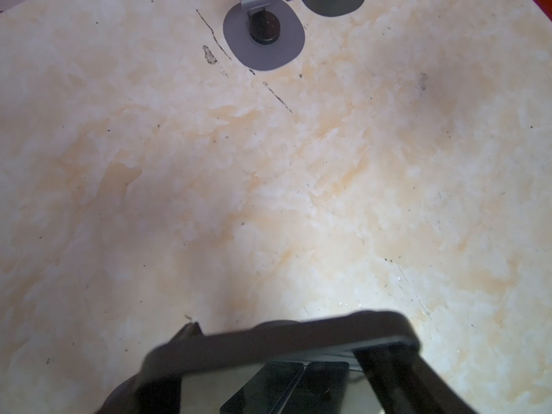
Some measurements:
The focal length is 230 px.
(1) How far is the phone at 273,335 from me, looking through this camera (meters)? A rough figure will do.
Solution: 0.06
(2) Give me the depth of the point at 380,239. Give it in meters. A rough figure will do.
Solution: 0.22
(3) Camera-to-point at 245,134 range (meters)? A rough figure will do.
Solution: 0.23
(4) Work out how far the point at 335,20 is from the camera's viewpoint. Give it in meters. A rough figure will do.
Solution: 0.26
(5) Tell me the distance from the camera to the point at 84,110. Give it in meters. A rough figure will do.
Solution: 0.23
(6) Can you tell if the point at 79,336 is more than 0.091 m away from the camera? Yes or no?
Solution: Yes.
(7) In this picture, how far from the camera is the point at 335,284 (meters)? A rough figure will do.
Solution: 0.22
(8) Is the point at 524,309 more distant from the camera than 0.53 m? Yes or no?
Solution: No.
